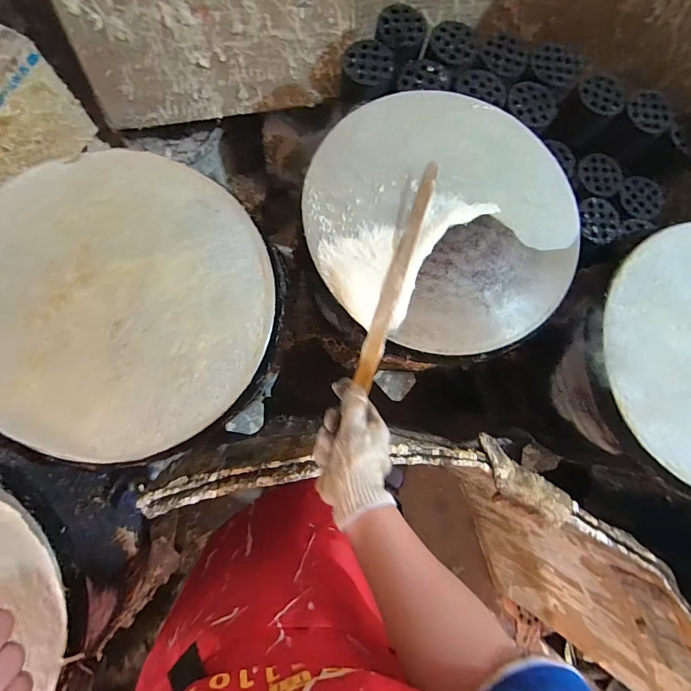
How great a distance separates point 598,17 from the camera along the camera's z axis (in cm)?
108.2

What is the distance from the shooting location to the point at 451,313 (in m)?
0.528

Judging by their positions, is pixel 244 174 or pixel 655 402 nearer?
pixel 655 402

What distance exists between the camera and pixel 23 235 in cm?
47.8

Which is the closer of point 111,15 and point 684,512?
point 684,512

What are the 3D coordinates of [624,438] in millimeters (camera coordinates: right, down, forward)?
(384, 127, 564)

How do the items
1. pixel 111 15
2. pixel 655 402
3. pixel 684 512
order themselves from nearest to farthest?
pixel 655 402, pixel 684 512, pixel 111 15

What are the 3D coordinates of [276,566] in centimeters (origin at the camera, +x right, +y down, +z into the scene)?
(-8.9, 28.2, 51.5)

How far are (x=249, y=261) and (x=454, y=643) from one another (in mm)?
446

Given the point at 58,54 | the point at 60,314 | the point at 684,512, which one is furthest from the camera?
the point at 58,54

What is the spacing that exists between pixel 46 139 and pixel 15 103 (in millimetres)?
79

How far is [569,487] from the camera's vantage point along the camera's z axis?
1.027m

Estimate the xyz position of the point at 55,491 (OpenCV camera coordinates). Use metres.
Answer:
(-0.387, 0.194, 0.532)

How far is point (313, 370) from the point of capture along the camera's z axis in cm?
132.9

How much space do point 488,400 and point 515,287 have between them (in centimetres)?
46.3

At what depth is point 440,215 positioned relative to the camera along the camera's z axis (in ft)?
1.779

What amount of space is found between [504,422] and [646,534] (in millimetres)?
337

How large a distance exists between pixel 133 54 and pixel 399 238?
0.819 metres

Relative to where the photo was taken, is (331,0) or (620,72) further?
(620,72)

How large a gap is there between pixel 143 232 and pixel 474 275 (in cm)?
43.0

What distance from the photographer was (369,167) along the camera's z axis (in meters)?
0.544

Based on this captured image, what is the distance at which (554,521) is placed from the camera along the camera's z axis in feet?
1.917

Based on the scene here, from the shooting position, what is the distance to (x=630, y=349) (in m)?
0.549
